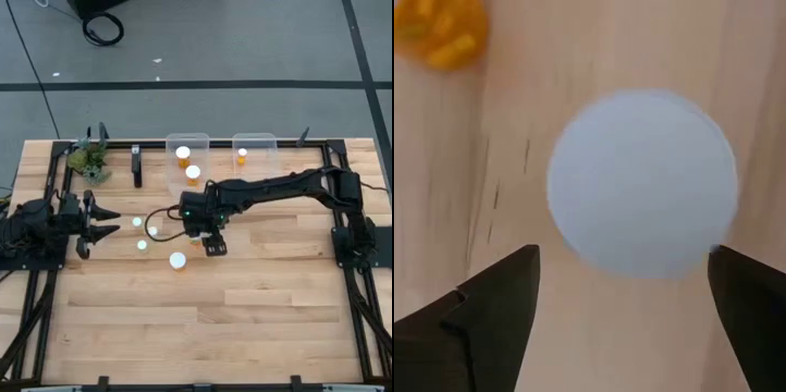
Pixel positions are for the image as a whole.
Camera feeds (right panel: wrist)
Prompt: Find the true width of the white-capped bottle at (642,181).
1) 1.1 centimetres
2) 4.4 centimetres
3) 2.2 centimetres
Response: 2

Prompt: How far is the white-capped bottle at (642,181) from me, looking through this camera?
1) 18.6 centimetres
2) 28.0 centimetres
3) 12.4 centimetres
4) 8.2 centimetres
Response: 4

